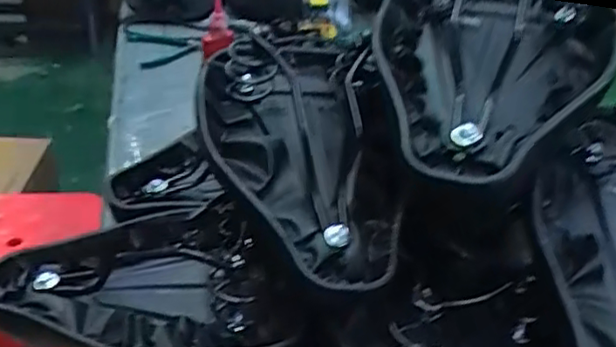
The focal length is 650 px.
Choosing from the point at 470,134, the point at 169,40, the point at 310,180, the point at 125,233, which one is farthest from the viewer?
the point at 169,40

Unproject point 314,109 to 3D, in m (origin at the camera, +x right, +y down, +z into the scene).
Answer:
(0.006, -0.055, 0.559)

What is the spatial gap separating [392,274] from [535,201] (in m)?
0.117

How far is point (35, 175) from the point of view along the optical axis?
191.2cm

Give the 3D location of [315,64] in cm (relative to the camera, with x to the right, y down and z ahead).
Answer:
(0.7, -10.9, 64.5)

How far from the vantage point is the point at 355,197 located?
519 mm

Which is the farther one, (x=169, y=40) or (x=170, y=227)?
(x=169, y=40)

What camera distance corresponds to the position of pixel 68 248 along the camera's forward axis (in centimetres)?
56.0

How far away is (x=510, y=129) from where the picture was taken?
1.507 feet

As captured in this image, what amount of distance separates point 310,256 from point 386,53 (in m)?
0.169

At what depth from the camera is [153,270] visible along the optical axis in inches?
21.67

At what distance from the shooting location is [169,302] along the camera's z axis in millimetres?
548

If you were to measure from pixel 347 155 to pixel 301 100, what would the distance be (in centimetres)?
6.2

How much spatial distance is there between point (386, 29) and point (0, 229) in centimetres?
84.4

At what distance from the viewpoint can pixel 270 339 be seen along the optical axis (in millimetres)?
482

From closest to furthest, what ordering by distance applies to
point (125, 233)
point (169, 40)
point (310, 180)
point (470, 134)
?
point (470, 134) → point (310, 180) → point (125, 233) → point (169, 40)

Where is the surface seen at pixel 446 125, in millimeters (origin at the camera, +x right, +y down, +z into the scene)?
(99, -34, 461)

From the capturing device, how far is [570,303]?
0.433m

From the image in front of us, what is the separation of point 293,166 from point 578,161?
225 millimetres

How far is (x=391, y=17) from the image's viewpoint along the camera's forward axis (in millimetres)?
535

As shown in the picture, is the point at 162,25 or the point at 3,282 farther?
the point at 162,25

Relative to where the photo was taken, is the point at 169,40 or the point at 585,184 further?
the point at 169,40

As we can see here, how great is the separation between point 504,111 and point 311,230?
0.164 meters
